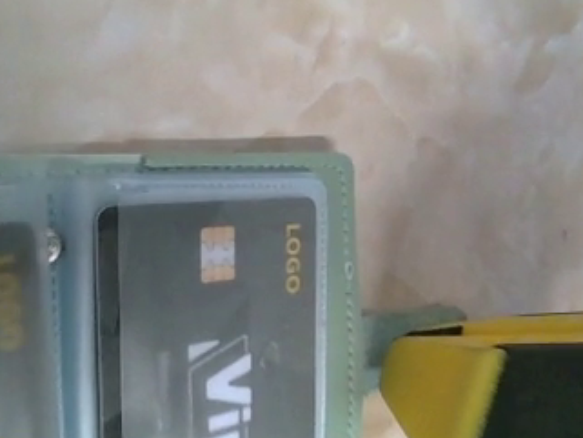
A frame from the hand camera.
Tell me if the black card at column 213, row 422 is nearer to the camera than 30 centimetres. Yep.
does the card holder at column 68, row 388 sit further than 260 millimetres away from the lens Nope.
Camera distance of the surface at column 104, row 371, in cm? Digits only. 12.8
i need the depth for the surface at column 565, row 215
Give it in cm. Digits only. 27.3
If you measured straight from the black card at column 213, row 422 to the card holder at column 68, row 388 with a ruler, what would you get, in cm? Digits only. 3.6
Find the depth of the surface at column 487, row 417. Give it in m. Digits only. 0.153
